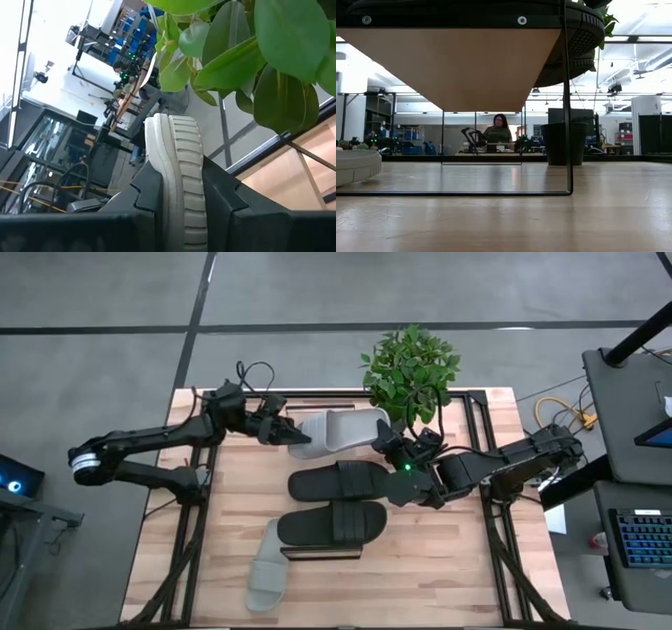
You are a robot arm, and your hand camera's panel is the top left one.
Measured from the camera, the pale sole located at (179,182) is 3.2 inches away.
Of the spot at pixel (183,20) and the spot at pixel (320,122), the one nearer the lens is the spot at pixel (183,20).
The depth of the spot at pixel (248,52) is 4.1 inches.
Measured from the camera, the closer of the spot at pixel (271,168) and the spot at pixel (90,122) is the spot at pixel (271,168).
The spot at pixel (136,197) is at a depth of 2.6 inches.
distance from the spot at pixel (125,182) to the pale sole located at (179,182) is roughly 182.5 inches
